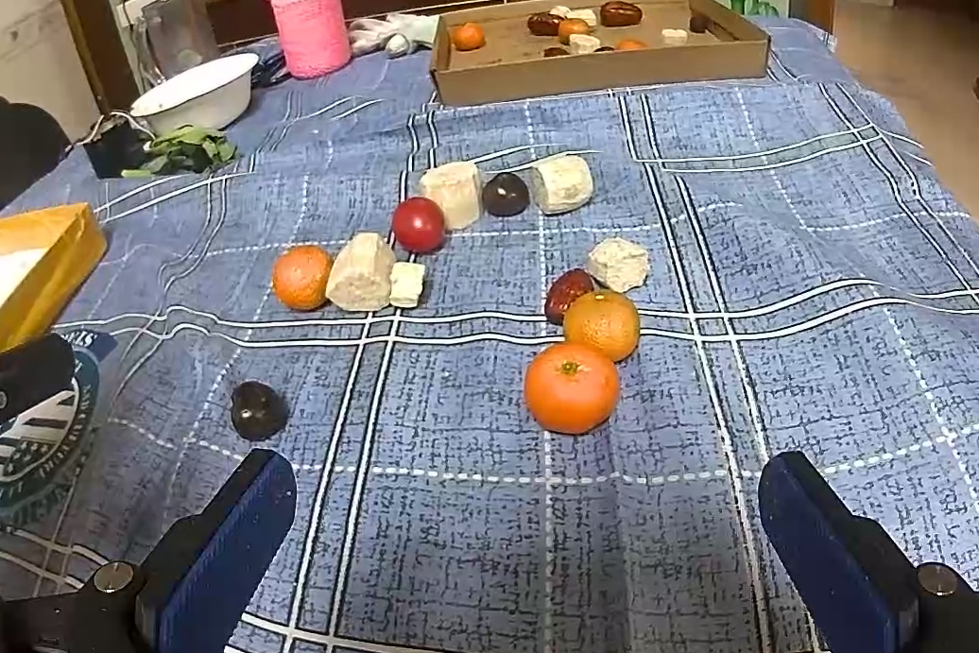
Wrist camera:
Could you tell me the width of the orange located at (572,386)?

34mm

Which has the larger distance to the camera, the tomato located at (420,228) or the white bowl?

The white bowl

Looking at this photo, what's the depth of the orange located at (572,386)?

205mm

